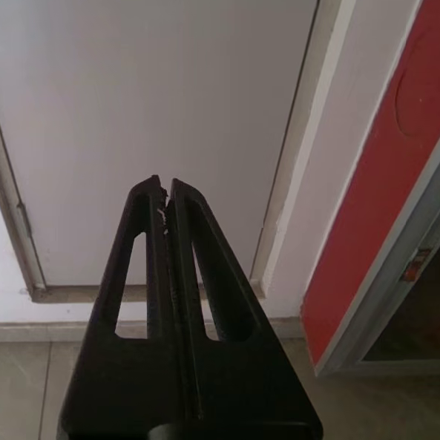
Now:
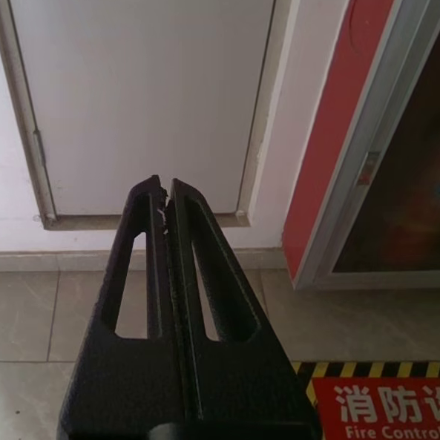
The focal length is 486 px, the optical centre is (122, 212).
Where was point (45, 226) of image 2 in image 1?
[33, 299]
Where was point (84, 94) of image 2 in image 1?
[75, 165]
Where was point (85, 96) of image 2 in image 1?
[77, 167]
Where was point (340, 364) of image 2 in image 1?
out of view
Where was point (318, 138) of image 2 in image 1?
[351, 217]
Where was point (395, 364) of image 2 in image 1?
out of view
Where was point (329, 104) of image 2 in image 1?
[365, 182]
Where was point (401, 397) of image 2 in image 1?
out of view
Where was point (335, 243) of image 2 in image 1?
[368, 334]
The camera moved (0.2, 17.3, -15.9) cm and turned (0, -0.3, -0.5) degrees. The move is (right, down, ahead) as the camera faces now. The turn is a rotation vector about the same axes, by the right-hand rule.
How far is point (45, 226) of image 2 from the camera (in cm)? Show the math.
Match in image 1: (33, 299)
Lens distortion: small
Without the rotation = (33, 299) rotated by (0, 0.3, 0.5) degrees = (35, 298)
Parallax in y = 298 - 226 = 72 px
Pixels from centre = 298 - 212 = 86 px
Depth = (focal length * move down - pixels from centre * move ahead) / parallax = (486 * 17.3 - 86 * (-15.9)) / 72 = (8407.8 - (-1367.4)) / 72 = 9775.2 / 72 = 135.8 cm
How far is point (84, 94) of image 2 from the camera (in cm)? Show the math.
Match in image 1: (75, 165)
Lens distortion: small
Without the rotation = (75, 165) rotated by (0, 0.3, 0.5) degrees = (78, 165)
Parallax in y = 165 - 94 = 71 px
Pixels from centre = 165 - 212 = -47 px
Depth = (focal length * move down - pixels from centre * move ahead) / parallax = (486 * 17.3 - (-47) * (-15.9)) / 71 = (8407.8 - 747.3) / 71 = 7660.5 / 71 = 107.9 cm
